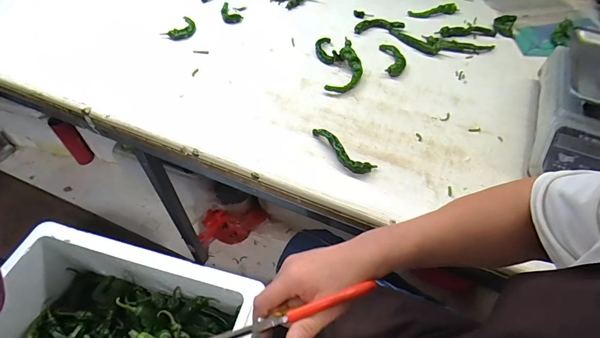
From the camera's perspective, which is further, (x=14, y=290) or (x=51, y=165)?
(x=51, y=165)

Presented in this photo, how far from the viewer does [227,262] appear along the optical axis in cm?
116.0

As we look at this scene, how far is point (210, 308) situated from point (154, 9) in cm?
85.9

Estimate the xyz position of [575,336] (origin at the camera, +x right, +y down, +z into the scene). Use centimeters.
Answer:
(15.9, 9.7, 20.1)

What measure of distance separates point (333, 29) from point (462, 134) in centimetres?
41.8

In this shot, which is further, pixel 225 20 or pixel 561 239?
pixel 225 20

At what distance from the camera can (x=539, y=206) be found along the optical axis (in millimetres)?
360

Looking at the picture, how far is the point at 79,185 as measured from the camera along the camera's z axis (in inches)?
54.00

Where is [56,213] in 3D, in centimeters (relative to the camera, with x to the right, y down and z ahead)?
(-97.9, 18.0, 139.4)

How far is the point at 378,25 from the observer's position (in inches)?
35.71

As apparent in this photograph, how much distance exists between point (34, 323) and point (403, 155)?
2.433ft

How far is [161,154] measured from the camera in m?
0.68

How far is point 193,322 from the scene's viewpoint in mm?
647

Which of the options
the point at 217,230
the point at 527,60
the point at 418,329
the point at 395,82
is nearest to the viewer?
the point at 418,329

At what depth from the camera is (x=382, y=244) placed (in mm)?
362

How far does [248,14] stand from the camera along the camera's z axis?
950 millimetres

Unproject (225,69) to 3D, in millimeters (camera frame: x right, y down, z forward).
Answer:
(-174, -231, 804)

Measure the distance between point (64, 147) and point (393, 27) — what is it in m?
1.35

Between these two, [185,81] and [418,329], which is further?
[185,81]

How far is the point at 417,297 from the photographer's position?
0.53m

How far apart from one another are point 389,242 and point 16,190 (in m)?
1.67

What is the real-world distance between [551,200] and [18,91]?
958 mm

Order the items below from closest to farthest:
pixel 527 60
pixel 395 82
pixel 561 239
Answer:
pixel 561 239 < pixel 395 82 < pixel 527 60
